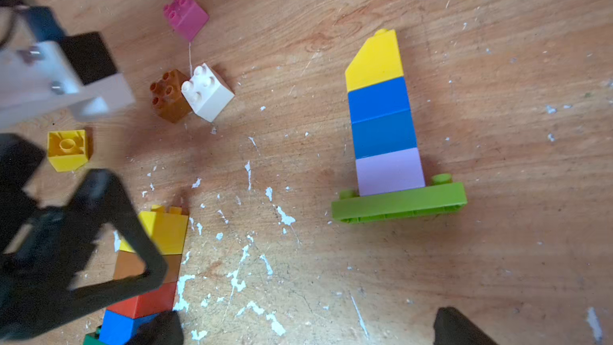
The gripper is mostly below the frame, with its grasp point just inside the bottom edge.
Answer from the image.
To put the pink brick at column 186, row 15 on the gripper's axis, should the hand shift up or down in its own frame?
Up

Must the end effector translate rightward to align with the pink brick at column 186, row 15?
No

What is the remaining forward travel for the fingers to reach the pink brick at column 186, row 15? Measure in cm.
22.9 cm

